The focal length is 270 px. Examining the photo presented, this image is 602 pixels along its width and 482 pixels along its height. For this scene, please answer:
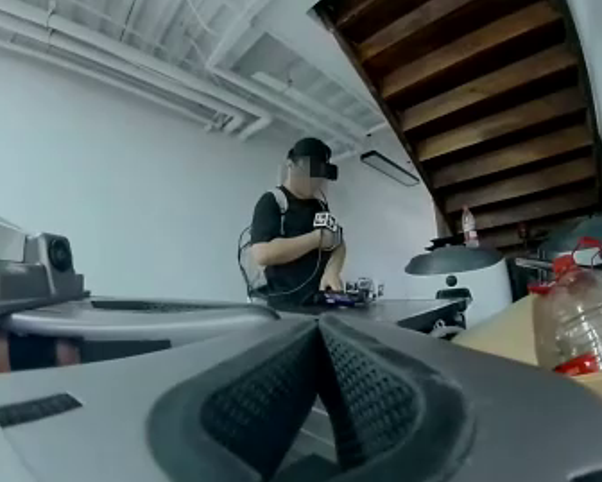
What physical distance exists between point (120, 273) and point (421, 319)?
6.013ft

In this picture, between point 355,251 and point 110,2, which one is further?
point 355,251

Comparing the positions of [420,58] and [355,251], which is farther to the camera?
[355,251]

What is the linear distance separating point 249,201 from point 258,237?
4.359 feet

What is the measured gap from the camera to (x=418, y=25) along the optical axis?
1.087 meters

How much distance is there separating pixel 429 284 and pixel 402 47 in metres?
1.329

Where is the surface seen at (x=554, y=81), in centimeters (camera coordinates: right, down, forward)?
(147.2, -85.0, 99.8)

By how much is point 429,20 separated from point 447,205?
4.756ft

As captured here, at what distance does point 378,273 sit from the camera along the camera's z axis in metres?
3.106

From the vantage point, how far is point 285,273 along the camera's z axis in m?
1.214

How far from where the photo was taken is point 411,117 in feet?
5.232

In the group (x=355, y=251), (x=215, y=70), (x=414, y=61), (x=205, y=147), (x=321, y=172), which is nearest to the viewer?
(x=321, y=172)

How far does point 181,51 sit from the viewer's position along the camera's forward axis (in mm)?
1686

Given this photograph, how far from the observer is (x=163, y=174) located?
1938 millimetres

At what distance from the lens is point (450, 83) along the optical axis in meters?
1.342

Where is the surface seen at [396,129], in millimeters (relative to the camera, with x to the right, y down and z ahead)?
(648, -737, 1649)

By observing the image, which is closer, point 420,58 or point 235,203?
point 420,58

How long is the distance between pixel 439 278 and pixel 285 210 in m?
0.777

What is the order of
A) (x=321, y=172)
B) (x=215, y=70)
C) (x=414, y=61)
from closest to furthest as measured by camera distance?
1. (x=321, y=172)
2. (x=414, y=61)
3. (x=215, y=70)

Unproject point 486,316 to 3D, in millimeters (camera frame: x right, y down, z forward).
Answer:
(798, 364, 1053)

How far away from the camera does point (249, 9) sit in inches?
43.81

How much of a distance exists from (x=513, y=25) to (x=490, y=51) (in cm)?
19.1

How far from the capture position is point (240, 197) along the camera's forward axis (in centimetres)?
234.9
